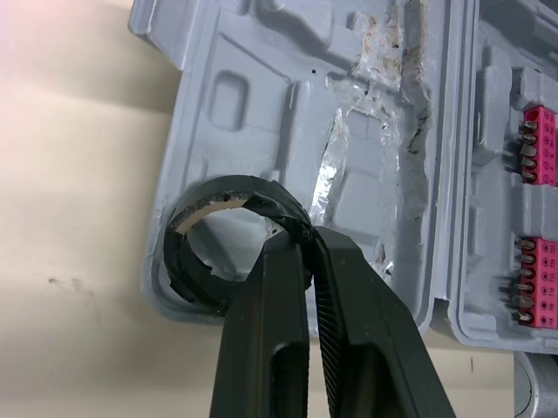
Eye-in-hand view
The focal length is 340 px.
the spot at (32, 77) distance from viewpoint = 0.118 meters
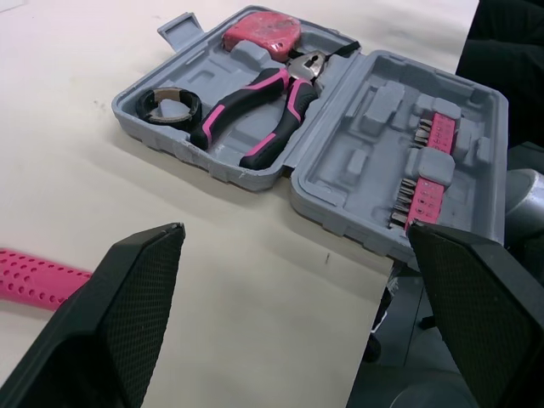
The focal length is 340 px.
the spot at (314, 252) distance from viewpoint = 0.184 meters
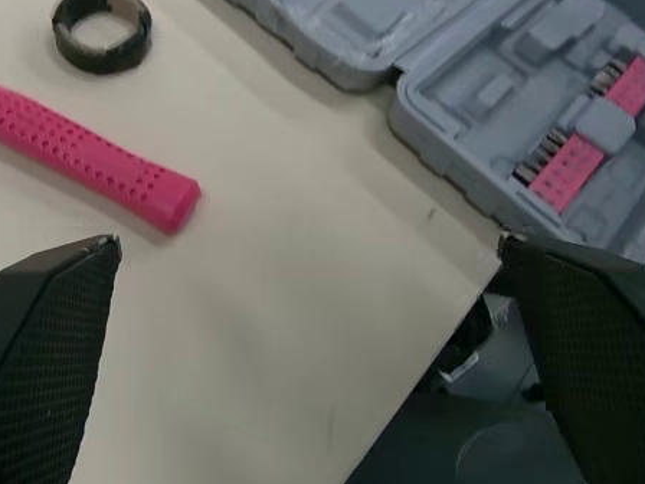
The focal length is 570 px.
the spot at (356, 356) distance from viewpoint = 0.202 meters
